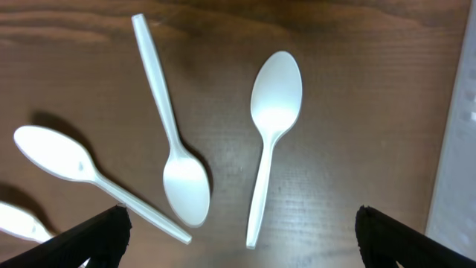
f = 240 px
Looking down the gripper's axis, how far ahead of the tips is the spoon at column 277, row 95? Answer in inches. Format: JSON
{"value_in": 4.0}
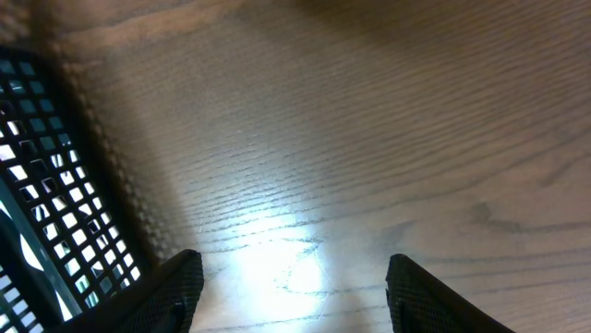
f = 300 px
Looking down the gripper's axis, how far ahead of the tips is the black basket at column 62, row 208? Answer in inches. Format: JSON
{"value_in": 3.2}
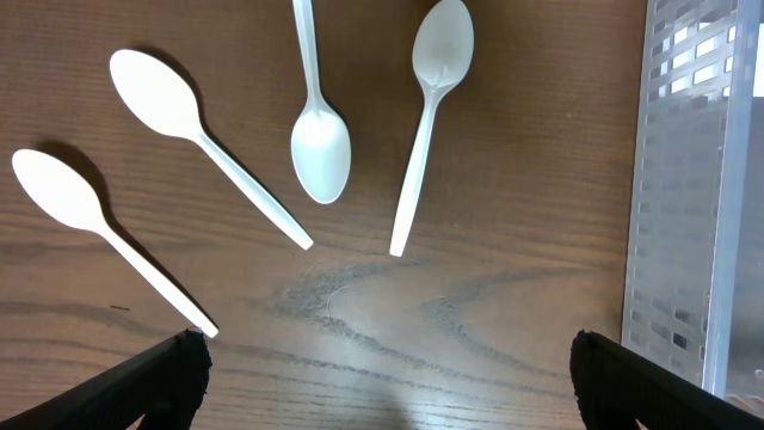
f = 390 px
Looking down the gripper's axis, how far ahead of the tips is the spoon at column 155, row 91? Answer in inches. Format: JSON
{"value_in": 7.2}
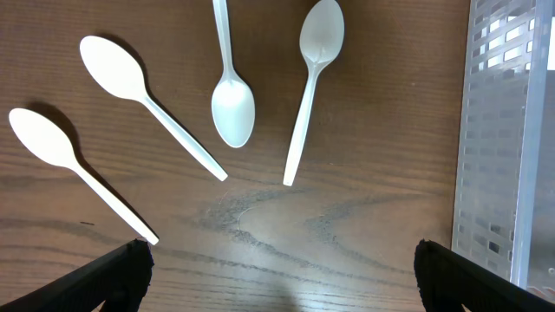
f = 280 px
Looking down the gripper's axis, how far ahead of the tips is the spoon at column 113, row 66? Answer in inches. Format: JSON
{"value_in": 7.2}
